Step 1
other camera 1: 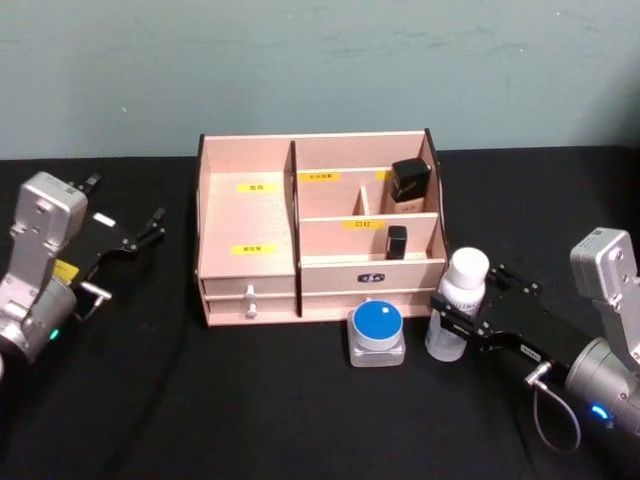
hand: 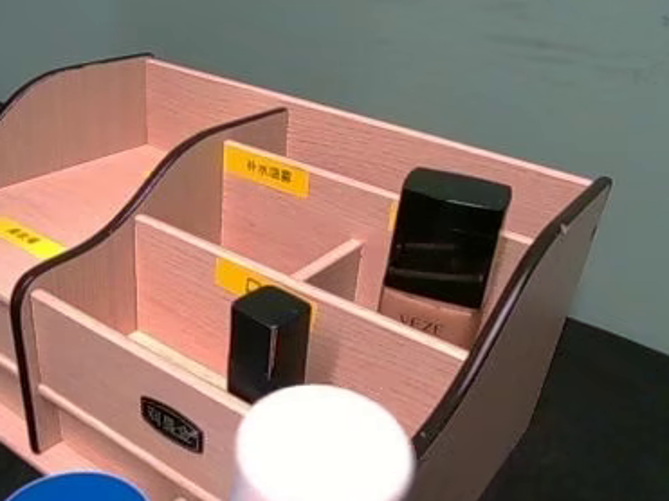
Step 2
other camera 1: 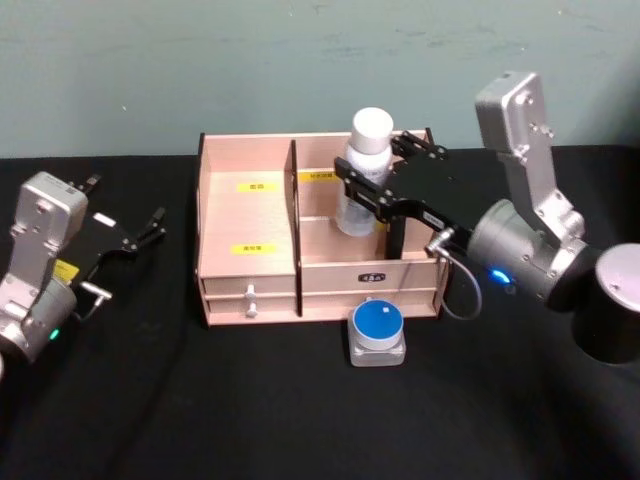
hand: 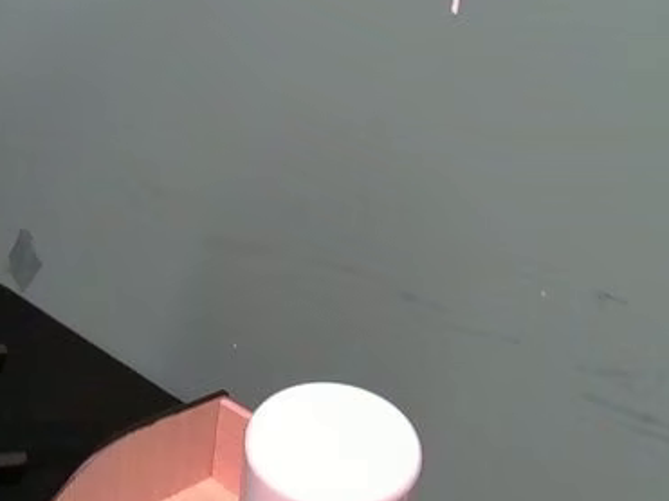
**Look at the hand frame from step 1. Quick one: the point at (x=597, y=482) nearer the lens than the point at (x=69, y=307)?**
No

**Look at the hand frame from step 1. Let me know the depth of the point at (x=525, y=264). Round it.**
Its depth is about 24 cm.

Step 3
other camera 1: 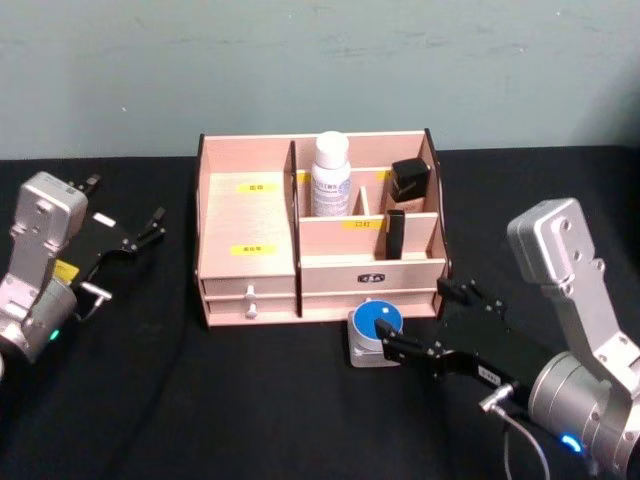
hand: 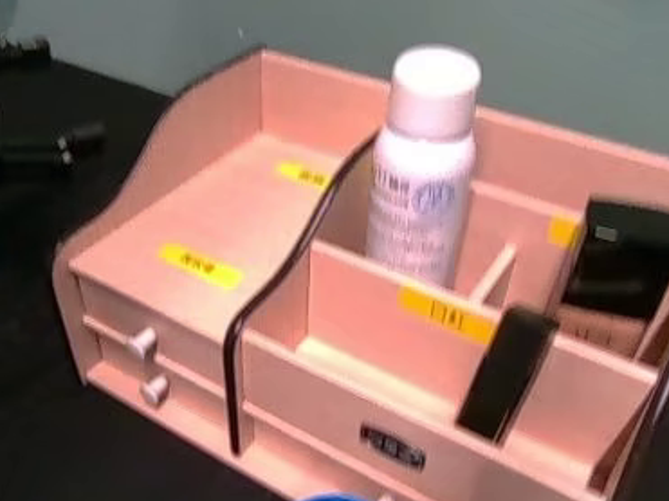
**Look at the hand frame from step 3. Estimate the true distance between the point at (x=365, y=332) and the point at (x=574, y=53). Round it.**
Estimated: 27 cm.

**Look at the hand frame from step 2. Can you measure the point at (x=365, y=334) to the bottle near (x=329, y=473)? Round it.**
I'd say 39 cm.

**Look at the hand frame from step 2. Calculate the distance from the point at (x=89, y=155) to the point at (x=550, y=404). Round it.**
My estimate is 48 cm.

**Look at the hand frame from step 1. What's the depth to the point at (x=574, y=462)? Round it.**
It's about 35 cm away.

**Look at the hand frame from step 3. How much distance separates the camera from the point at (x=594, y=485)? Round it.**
It's 31 cm away.

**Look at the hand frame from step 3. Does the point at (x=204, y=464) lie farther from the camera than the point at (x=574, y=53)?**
No

